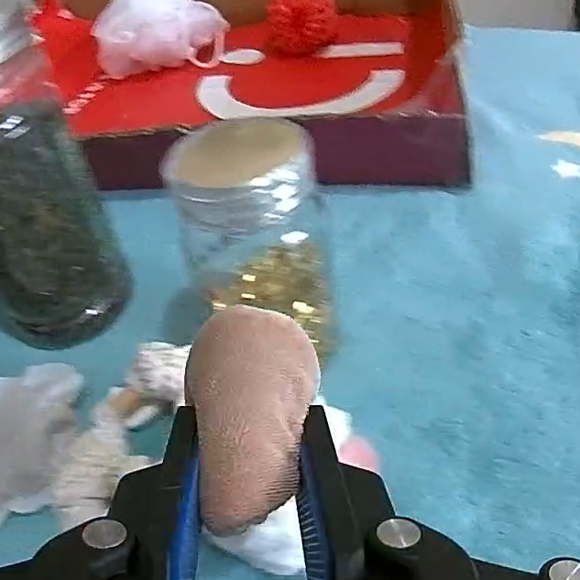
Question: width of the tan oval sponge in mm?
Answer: 21 millimetres

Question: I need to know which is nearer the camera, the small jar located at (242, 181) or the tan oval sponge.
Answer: the tan oval sponge

